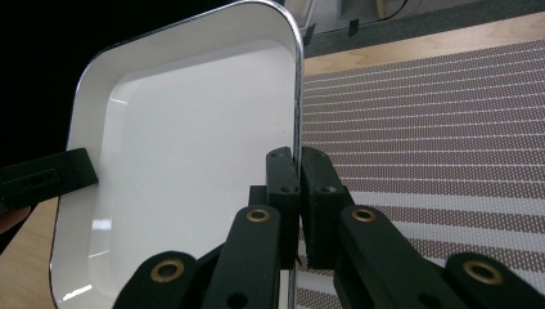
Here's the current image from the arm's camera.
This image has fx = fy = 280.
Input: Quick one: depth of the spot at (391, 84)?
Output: The spot at (391, 84) sits about 27.6 cm away.
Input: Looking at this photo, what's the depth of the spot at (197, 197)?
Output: 13.4 cm.
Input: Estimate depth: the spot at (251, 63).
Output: Roughly 15.5 cm from the viewpoint.
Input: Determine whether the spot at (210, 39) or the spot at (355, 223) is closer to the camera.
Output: the spot at (355, 223)
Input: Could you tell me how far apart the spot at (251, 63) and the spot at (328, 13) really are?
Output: Looks like 164.2 cm.
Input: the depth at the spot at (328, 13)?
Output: About 157.9 cm from the camera.
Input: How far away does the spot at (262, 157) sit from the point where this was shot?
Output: Somewhere near 12.0 cm.
